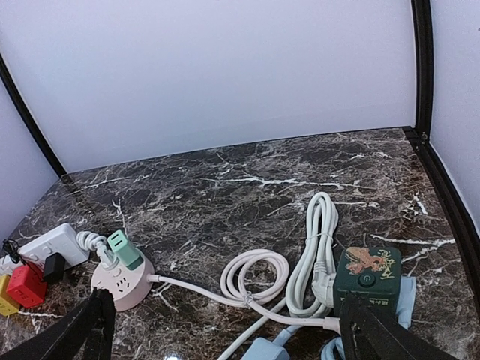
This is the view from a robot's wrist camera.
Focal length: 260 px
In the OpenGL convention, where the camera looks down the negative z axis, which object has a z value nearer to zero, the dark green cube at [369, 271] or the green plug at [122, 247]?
the dark green cube
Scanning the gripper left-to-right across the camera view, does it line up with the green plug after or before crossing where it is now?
before
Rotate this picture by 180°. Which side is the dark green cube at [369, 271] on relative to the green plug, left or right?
left
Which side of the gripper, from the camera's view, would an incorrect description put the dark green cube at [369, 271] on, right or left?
left
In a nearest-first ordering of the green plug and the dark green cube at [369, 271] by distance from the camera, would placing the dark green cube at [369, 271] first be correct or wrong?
correct
